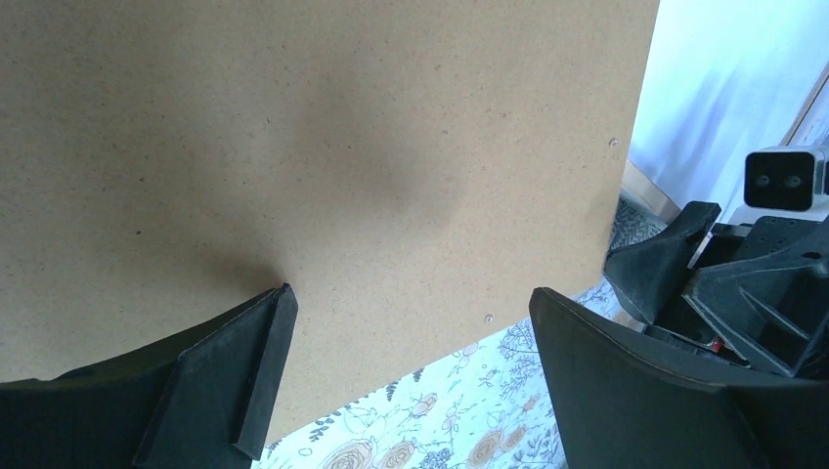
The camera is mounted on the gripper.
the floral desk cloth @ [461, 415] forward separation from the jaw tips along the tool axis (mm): 11
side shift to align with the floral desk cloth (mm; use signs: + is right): +34
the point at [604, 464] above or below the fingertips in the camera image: below
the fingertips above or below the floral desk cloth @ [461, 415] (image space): above
